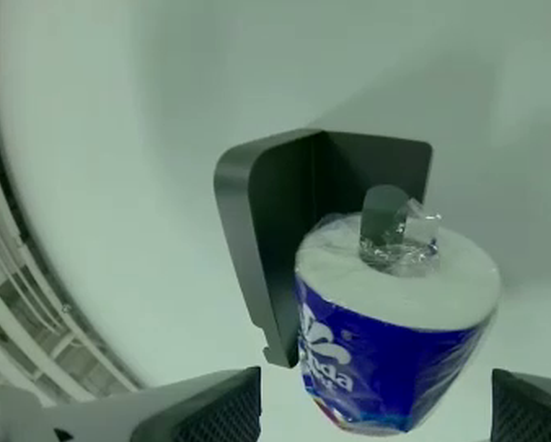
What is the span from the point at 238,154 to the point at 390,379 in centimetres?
11.6

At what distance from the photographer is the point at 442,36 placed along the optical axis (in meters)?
0.106

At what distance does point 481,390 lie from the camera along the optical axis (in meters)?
0.195

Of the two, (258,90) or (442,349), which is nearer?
(442,349)

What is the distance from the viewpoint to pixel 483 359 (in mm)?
177

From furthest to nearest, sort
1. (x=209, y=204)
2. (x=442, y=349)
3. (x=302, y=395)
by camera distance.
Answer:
(x=302, y=395)
(x=209, y=204)
(x=442, y=349)

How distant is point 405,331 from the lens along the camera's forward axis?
0.212 feet

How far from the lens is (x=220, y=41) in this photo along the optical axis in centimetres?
18.7

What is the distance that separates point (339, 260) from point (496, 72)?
14.4cm

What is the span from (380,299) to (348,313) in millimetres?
12

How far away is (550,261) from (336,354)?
18.5cm

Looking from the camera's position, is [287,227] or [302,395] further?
[302,395]

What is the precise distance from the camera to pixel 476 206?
132 mm

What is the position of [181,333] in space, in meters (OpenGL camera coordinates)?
(-0.212, -0.230, -0.523)

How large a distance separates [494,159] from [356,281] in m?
0.128

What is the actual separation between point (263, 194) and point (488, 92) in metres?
0.143

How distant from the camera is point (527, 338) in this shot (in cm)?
13.9

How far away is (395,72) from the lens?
0.131 metres

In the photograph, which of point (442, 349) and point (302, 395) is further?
point (302, 395)

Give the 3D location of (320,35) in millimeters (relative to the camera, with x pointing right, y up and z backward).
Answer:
(20, 123, -147)

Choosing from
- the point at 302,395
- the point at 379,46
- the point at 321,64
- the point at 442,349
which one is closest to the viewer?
the point at 442,349

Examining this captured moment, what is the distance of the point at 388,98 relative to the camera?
0.140 m

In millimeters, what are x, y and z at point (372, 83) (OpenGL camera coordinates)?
(55, 90, -142)
